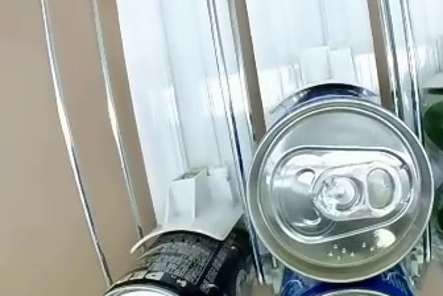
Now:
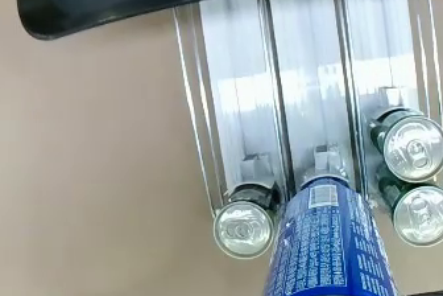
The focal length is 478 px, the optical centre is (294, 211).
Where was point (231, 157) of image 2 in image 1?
[161, 177]
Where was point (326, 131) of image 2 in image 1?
hidden
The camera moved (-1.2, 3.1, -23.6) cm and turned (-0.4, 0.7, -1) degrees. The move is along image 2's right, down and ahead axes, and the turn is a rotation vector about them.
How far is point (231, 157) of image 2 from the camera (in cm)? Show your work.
Same point in image 1: (161, 177)
Lens distortion: small
Corrected for the turn = (161, 177) rotated by (0.4, -0.7, 1) degrees = (155, 171)
Parallax in x = 155 - 231 = -76 px
Pixels from centre = 155 - 294 = -139 px
Depth = (focal length * move right - pixels from centre * move ahead) / parallax = (478 * (-1.2) - (-139) * (-23.6)) / (-76) = (-573.6 - 3280.4) / (-76) = -3854 / (-76) = 50.7 cm
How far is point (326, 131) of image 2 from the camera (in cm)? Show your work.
Same point in image 1: hidden, so can't triangulate
Estimated depth ~ 49.3 cm
